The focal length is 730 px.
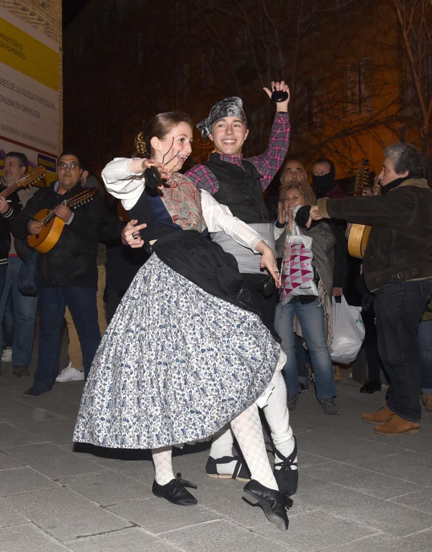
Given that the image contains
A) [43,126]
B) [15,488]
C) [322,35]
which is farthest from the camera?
[322,35]

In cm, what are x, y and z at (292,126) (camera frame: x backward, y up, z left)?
(-1762, 362, -184)

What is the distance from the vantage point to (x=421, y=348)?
6776mm

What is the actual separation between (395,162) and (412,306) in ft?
3.73

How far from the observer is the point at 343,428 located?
19.2 feet

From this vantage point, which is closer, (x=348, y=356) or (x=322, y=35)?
(x=348, y=356)

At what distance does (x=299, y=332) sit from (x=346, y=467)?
2.53 meters

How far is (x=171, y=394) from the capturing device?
3570 millimetres

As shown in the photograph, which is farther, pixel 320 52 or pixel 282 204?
pixel 320 52

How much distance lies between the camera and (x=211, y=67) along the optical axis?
66.3 feet

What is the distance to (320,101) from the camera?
18.9 meters

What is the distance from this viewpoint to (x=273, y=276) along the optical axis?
3.85 m

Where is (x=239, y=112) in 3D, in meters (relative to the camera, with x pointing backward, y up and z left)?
(-4.47, 1.00, -0.14)

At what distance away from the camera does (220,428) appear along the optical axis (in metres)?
3.52

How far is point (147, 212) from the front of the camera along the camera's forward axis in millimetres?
3803

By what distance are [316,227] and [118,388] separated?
3.62 metres

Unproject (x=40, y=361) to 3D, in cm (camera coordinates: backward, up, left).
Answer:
(-713, -83, 172)

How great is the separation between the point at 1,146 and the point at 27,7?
358 cm

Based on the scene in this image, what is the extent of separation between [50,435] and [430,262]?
3202mm

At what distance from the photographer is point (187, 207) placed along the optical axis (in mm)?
3871

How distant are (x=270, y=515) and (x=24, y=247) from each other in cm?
505

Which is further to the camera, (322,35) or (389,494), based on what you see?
(322,35)

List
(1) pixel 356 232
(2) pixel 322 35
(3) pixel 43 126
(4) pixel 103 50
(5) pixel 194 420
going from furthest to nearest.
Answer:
(4) pixel 103 50
(2) pixel 322 35
(3) pixel 43 126
(1) pixel 356 232
(5) pixel 194 420
